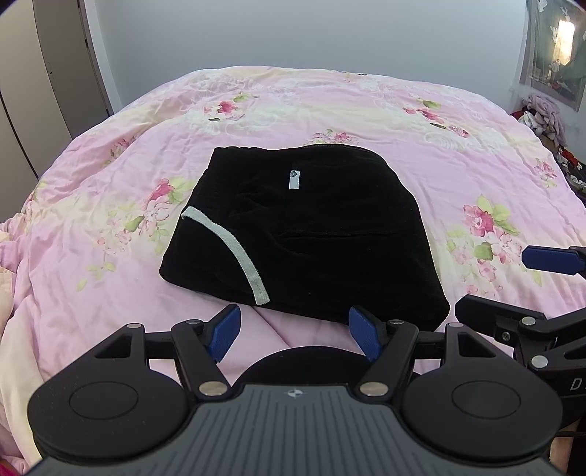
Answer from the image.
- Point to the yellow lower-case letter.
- can't see any yellow lower-case letter
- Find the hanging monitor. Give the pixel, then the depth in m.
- no hanging monitor visible
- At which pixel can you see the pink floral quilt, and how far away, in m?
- <402, 121>, 0.591 m
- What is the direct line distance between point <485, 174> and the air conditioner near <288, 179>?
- no air conditioner visible
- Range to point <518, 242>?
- 0.338 m
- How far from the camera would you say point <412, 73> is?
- 1.539 m
